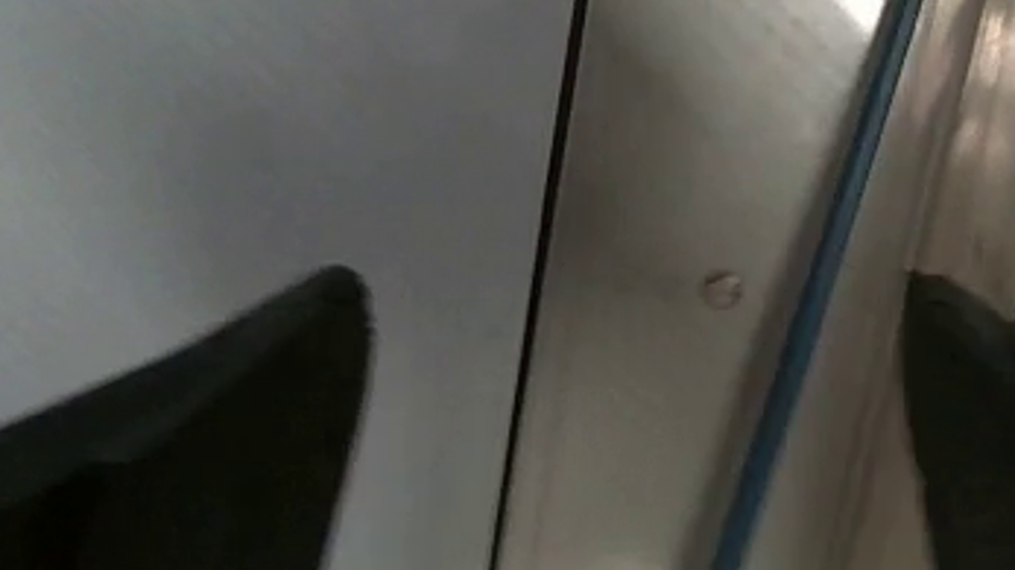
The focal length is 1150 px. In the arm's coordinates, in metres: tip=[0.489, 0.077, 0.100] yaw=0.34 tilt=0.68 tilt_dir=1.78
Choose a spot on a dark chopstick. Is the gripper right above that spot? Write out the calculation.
Dark chopstick: at (811, 305)
Going straight down, the gripper lands at: (604, 162)
Error right in the image ~ 0.044 m
Error up in the image ~ -0.031 m
Image right, in the arm's axes = (cos(yaw), sin(yaw)) = (cos(0.34), sin(0.34)) = (0.943, 0.333)
Image up, in the arm's axes = (-sin(yaw), cos(yaw)) = (-0.333, 0.943)
Move = error right * image right + error up * image up = 0.044 * (0.943, 0.333) + (-0.031) * (-0.333, 0.943) = (0.052, -0.015) m
New position = tip + move = (0.489, 0.077) + (0.052, -0.015) = (0.541, 0.062) m
Distance to move = sqrt(0.052**2 + (-0.015)**2) = 0.054 m
Lined up (within 0.02 m)? 0.054 >= 0.02, so no
